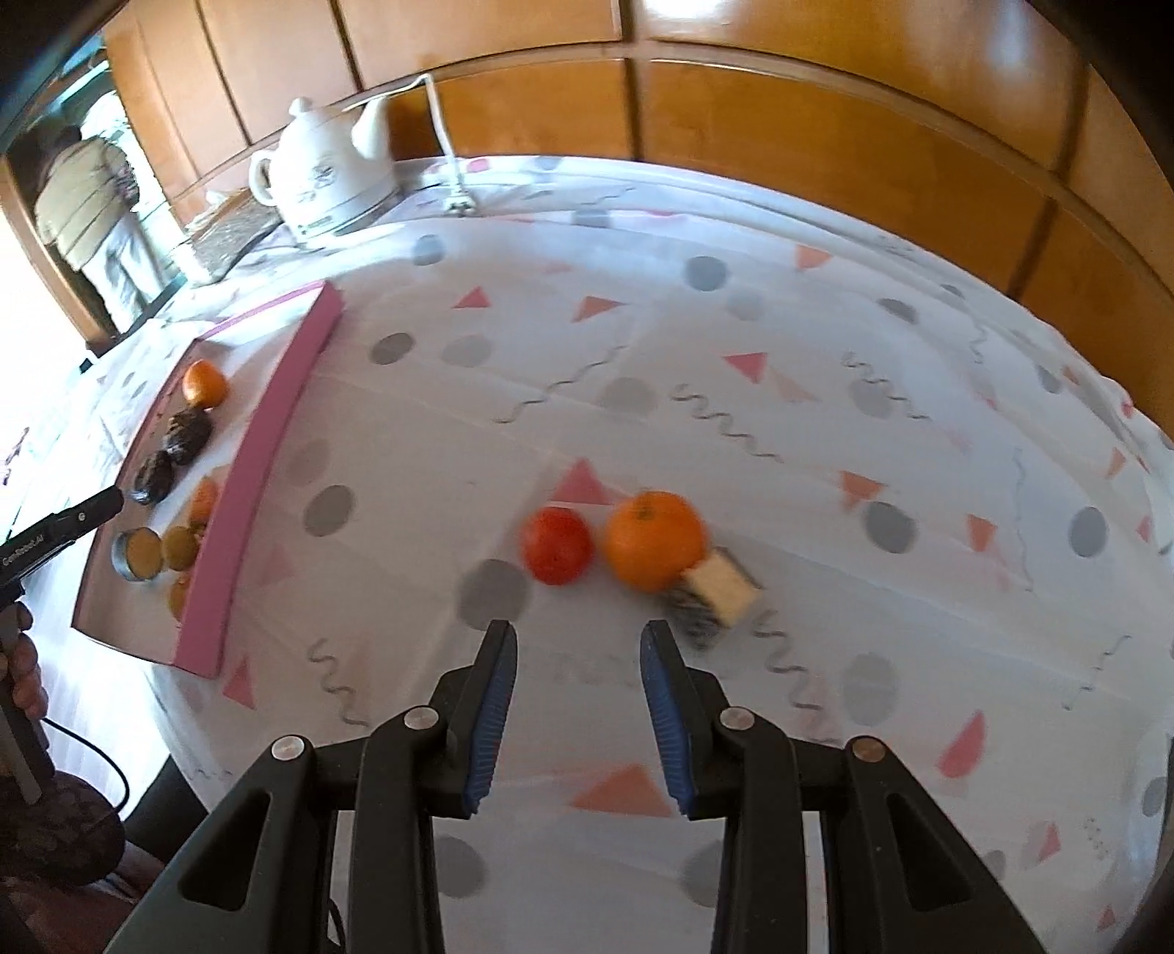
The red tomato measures 2.9 cm across.
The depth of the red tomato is 17.1 cm.
